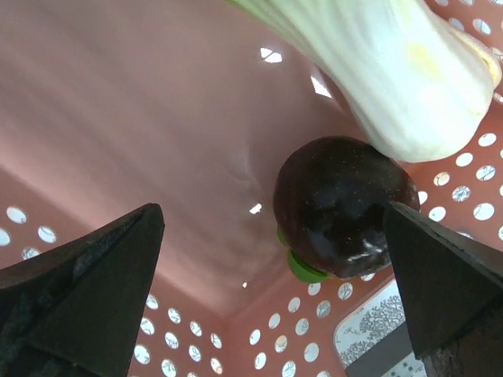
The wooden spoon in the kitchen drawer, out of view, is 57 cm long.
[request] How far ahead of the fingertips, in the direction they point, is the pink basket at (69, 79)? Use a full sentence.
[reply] Counting only the direction the gripper points, the pink basket at (69, 79) is ahead of the jaw tips by 5.4 cm.
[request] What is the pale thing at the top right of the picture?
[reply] A white and green vegetable
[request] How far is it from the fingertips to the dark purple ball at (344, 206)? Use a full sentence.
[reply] The distance separating the dark purple ball at (344, 206) from the fingertips is 3.0 cm.
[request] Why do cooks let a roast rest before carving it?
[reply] Resting helps the meat hold on to its juices when it is cut.
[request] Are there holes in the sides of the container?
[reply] Yes, its sides are dotted with small holes.
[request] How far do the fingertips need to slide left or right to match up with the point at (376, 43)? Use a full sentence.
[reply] To be in line with the point at (376, 43), the fingertips should slide 3.5 cm to the right.
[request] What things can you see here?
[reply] A pink basket, a dark round object, a pale green-white vegetable and dark gripper fingers
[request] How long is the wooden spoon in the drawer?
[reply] 57 cm
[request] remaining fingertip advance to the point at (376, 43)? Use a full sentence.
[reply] The forward offset of the point at (376, 43) from the gripper's fingertips along the gripper's axis is 3.2 cm.
